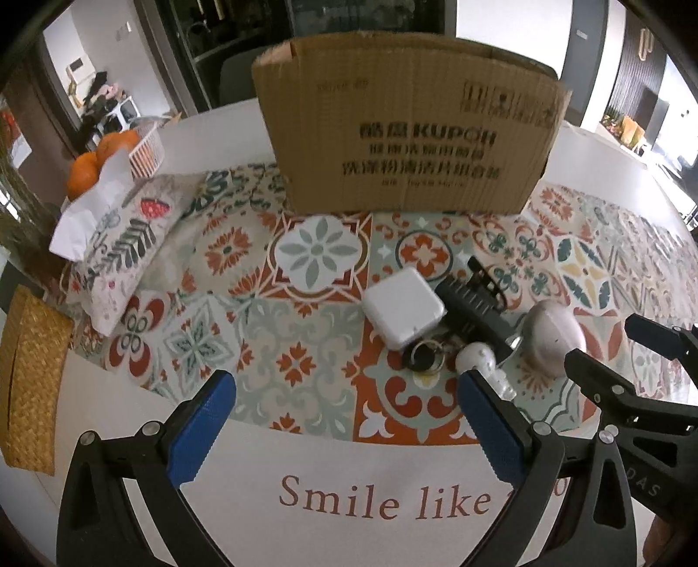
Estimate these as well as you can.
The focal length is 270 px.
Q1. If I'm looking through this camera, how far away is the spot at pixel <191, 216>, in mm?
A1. 279 mm

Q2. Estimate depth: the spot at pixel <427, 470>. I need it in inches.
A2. 5.7 in

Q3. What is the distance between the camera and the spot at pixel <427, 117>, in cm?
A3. 14.8 cm

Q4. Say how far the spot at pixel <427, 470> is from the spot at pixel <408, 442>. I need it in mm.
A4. 25 mm

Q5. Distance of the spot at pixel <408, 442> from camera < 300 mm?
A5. Yes

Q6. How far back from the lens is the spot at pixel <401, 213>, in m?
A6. 0.243 m

